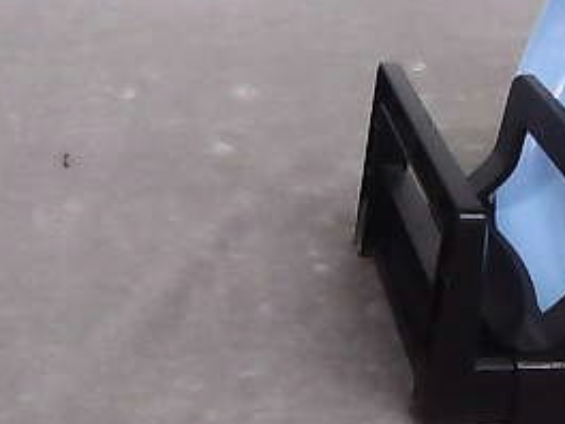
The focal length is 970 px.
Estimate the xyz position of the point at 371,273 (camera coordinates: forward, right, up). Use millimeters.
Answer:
(394, 36, -25)

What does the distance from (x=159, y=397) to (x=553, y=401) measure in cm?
12.6

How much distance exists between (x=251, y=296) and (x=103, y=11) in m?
0.354

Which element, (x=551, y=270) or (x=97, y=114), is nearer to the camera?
(x=551, y=270)

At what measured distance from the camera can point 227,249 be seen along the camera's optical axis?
40.1 cm

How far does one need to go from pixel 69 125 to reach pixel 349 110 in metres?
0.152

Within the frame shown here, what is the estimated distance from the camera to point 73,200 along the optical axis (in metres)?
0.430

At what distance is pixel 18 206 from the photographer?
16.59 inches

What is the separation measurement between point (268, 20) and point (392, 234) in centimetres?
32.5

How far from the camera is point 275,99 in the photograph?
543mm

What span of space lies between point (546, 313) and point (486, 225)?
0.193 ft

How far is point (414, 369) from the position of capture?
338 mm

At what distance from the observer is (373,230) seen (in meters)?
0.401

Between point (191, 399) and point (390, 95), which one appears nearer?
point (191, 399)

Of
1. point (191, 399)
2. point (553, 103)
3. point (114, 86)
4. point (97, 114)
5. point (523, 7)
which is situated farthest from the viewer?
point (523, 7)

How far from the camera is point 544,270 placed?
0.354 m

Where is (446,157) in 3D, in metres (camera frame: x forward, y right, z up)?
(0.306, 0.050, 0.017)

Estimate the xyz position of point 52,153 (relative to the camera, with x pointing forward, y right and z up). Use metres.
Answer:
(0.469, -0.112, 0.029)

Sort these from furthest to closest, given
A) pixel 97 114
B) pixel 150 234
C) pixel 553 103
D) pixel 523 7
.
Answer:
pixel 523 7
pixel 97 114
pixel 150 234
pixel 553 103

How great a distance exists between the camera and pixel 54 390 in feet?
1.033

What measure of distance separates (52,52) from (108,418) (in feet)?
1.114

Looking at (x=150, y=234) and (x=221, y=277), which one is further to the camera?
(x=150, y=234)

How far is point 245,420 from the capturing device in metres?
0.309
